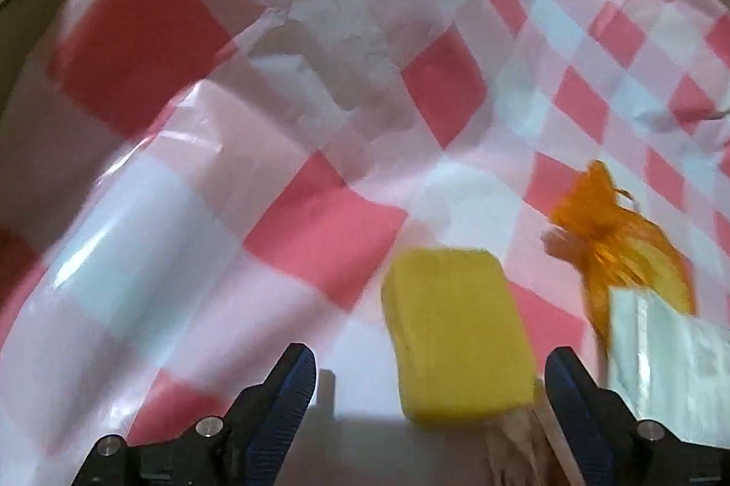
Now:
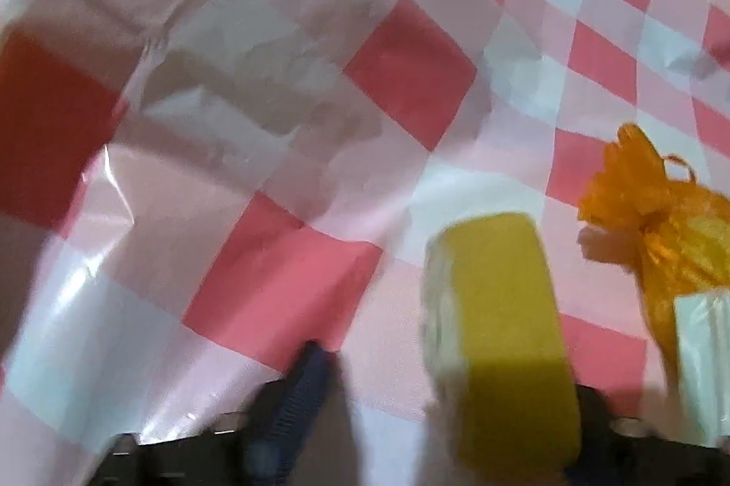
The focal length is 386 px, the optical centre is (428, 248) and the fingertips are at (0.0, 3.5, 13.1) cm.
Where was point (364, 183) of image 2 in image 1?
[393, 163]
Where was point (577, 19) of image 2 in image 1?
[569, 63]
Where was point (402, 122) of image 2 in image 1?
[429, 122]
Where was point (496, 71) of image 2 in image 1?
[500, 95]
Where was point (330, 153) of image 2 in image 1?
[374, 134]
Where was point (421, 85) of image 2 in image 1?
[448, 96]
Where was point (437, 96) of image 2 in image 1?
[457, 106]
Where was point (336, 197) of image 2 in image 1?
[371, 169]
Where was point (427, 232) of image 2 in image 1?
[436, 208]
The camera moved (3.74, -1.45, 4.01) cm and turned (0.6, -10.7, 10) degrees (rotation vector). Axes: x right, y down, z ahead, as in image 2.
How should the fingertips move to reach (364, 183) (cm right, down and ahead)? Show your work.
Same point in image 1: (393, 163)
Lens distortion: small
Corrected for the turn = (393, 163) rotated by (-0.6, 10.7, -10) degrees = (451, 169)
Shift in x = 451 − 364 = 87 px
Pixels from centre = 451 − 428 = 23 px
Depth = (focal length × move right − pixels from centre × move ahead) / shift = (386 × 3.74 − 23 × 4.01) / 87 = (1443.64 − 92.23) / 87 = 1351.41 / 87 = 15.5 cm
Right of the camera = (x − centre x) × depth / focal length = (364 − 428) × 15.5 / 386 = -2.6 cm
Down from the camera = (y − centre y) × depth / focal length = (183 − 248) × 15.5 / 386 = -2.6 cm
From the fingertips = (right, down, depth) − fingertips = (-2.6, -2.6, 15.5) − (0.0, 3.5, 13.1) = (-2.6, -6.1, 2.4) cm
Between the fingers? no
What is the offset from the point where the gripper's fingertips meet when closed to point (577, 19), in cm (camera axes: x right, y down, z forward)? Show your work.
Same point in image 1: (569, 63)
Lens distortion: too large to triangulate
Estimated depth ≈ 23.2 cm
Right of the camera ≈ 11.0 cm
Down from the camera ≈ -16.9 cm
From the fingertips = (right, down, depth) − fingertips = (11.0, -16.9, 23.2) − (0.0, 3.5, 13.1) = (11.0, -20.4, 10.1) cm
Between the fingers? no
